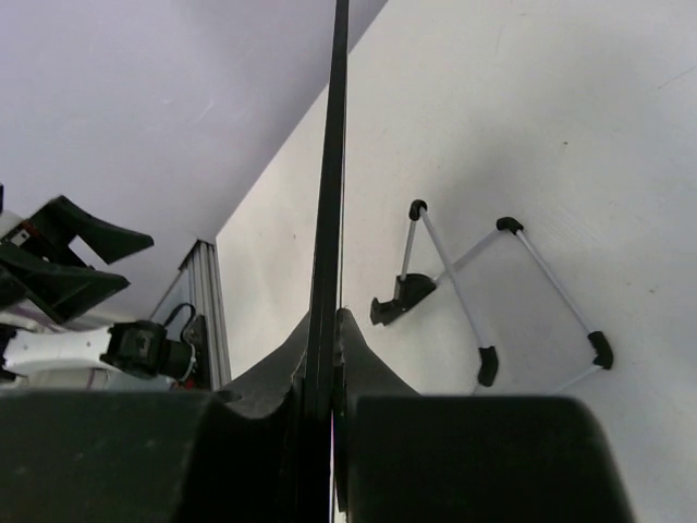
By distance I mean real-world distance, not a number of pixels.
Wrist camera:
The Euclidean distance from the spot at (282, 196) to the spot at (428, 159) measures 33.0 cm.
The distance from the camera to the spot at (282, 196) is 75.6 cm.
The straight-line distance between the spot at (70, 344) and the spot at (160, 172) is 36.6 cm.
In this image, the depth of the spot at (403, 292) is roughly 41.8 cm.
The camera is separated from the spot at (160, 172) by 85.4 cm.
The real-world distance between the spot at (290, 19) and the spot at (403, 292) is approximately 58.8 cm.
